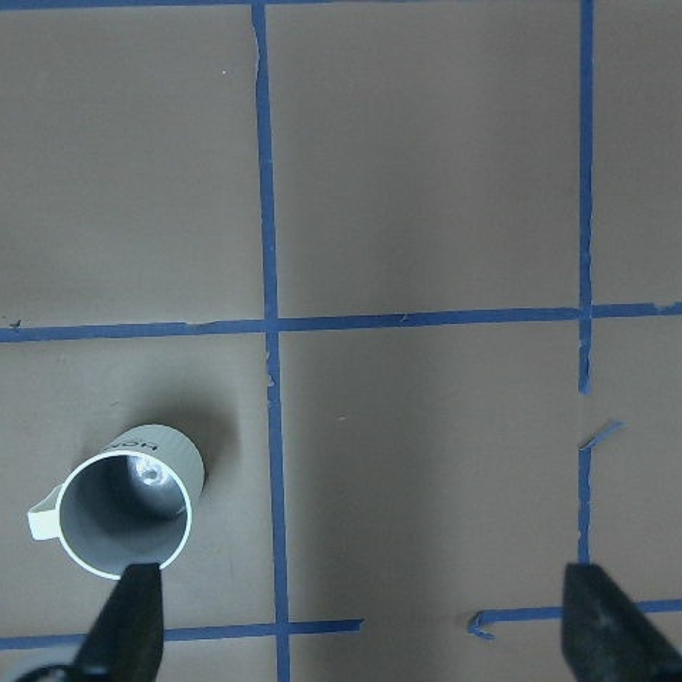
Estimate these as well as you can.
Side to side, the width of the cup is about 4 in.
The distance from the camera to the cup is 19 in.
